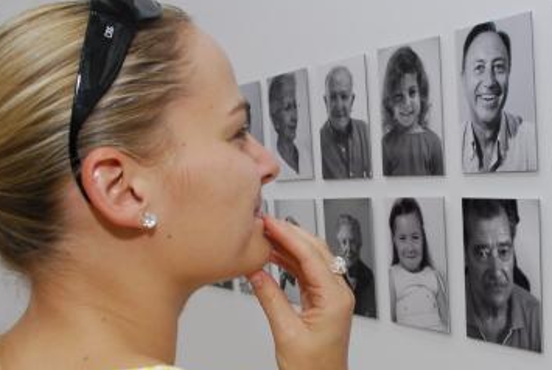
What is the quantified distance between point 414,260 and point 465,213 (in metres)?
0.30

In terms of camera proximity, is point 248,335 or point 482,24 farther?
point 248,335

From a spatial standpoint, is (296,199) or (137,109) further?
(296,199)

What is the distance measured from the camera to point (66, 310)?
111cm

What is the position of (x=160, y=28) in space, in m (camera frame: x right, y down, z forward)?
(-0.16, -0.22, 1.17)

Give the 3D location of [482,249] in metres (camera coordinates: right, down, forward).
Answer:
(0.58, 0.18, 2.20)

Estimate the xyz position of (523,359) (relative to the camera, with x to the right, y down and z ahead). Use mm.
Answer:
(682, 482, 2127)

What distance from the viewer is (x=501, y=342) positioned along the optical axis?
2170 millimetres

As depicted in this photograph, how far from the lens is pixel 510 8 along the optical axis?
2.06 meters

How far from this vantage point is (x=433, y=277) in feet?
7.90

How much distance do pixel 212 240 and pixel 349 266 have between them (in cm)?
163

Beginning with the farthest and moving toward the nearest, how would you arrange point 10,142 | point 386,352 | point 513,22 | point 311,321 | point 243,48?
point 243,48 → point 386,352 → point 513,22 → point 311,321 → point 10,142

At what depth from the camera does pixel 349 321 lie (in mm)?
1421

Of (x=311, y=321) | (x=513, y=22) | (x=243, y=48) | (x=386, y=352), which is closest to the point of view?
(x=311, y=321)

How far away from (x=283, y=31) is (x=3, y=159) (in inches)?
82.6

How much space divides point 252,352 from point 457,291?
1.45 meters

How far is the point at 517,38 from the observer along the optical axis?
2.03 m

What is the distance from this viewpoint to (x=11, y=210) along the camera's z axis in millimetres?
1148

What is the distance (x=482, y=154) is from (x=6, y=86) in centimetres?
141

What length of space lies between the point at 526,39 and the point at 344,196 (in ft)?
3.15

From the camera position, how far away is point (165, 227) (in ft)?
3.80

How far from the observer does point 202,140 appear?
1172 mm
